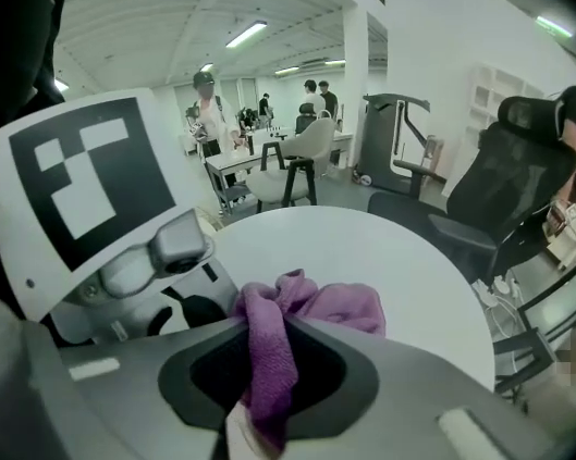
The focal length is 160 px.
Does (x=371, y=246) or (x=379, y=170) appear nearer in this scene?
(x=371, y=246)

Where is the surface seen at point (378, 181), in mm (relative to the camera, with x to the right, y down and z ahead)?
(1135, -615, 1920)

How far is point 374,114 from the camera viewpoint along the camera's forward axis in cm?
157.1

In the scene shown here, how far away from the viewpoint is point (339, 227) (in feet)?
0.989

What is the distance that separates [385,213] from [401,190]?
1.426 metres

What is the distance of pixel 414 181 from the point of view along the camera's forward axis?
0.798 metres

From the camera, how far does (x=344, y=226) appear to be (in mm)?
302

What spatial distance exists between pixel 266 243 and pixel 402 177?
82.60 inches

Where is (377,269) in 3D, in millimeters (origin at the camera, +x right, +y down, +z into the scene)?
(138, 59, 235)

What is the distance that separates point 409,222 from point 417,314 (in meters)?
0.688

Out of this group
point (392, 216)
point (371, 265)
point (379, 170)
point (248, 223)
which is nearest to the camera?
point (371, 265)

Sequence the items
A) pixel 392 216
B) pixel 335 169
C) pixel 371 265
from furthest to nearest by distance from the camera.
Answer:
pixel 335 169
pixel 392 216
pixel 371 265

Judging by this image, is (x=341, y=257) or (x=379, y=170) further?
(x=379, y=170)

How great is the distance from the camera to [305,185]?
38.05 inches

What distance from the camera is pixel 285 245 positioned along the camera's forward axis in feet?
0.932

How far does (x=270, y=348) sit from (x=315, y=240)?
226mm

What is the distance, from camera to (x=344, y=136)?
7.178 feet

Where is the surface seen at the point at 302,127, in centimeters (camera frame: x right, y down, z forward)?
(29.3, -193.8, 286.7)

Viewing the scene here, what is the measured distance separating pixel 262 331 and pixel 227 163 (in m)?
1.520

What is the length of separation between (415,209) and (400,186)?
1.276 metres

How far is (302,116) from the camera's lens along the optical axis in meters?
2.788

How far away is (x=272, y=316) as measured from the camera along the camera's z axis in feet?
0.266

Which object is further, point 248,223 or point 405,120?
point 405,120
